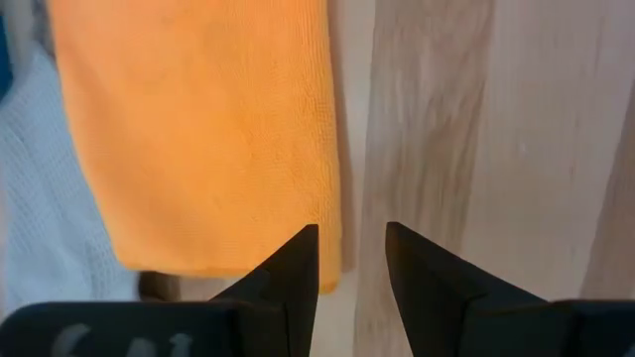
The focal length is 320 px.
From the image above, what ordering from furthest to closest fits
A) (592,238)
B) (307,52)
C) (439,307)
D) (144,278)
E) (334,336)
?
(144,278), (334,336), (307,52), (592,238), (439,307)

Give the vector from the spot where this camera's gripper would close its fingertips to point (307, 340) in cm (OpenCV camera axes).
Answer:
(-1.3, 2.1, -2.8)

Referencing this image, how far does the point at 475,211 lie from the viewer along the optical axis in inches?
5.21

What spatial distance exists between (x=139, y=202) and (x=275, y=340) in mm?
191

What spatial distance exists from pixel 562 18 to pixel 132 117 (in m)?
0.222

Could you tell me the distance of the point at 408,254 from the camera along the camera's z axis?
0.083 metres

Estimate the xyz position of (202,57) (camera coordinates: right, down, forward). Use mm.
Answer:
(-63, -67, 173)

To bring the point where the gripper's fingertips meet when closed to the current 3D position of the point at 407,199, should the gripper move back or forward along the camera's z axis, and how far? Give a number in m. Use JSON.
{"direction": "forward", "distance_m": 0.035}

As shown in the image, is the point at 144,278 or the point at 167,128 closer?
the point at 167,128

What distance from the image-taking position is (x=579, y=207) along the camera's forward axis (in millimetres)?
116

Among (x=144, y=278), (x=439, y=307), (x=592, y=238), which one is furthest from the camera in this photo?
(x=144, y=278)

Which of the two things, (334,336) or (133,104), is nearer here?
(334,336)

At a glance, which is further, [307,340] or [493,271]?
[493,271]

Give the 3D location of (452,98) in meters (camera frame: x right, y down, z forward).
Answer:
(0.053, -0.033, 0.128)

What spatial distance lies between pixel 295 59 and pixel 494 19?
8.2cm

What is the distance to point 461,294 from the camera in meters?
0.060

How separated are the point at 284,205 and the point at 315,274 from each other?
80 mm

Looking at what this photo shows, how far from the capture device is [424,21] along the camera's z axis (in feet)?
0.417

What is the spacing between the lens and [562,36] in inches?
4.29

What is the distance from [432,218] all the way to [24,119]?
0.334 m

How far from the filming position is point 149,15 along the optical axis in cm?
18.3

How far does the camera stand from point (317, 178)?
0.156m

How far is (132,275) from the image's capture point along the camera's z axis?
23.2 cm

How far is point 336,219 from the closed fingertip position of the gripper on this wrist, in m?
0.047

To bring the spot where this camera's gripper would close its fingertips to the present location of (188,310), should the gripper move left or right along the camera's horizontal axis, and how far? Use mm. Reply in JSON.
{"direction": "left", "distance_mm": 25}

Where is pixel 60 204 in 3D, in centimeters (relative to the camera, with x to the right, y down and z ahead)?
(-22.4, 2.0, 27.3)
